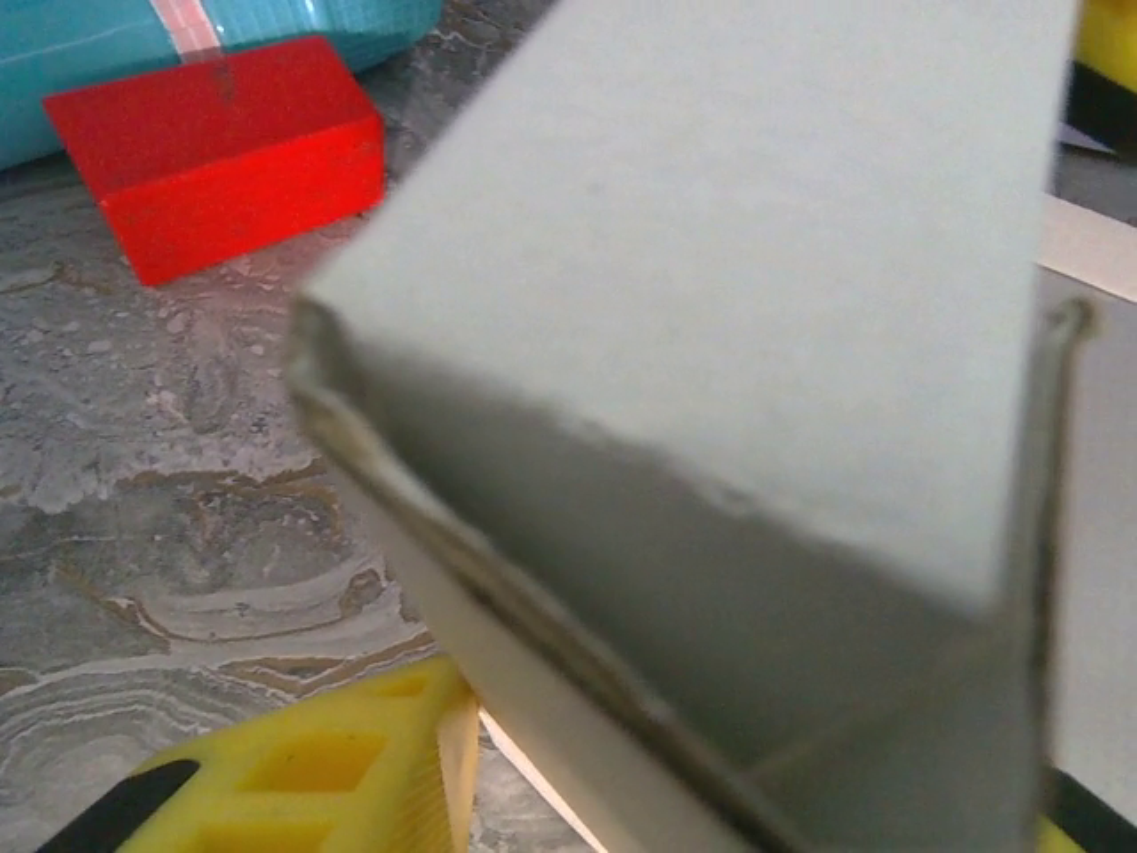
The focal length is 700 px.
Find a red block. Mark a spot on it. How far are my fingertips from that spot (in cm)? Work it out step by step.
Where the fingertips would meet: at (587, 689), depth: about 9.3 cm
Red block: at (222, 150), depth: about 14.1 cm
Ahead = object depth - fingertip depth = 14.1 - 9.3 = 4.8 cm
Right of the fingertips: about -7.4 cm
Down from the fingertips: about -9.2 cm
Straight-line distance = sqrt(ahead^2 + right^2 + down^2) = sqrt(4.8^2 + (-7.4)^2 + (-9.2)^2) = 12.7 cm
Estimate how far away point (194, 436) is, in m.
0.146
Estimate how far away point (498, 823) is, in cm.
13.0
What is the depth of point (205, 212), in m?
0.147
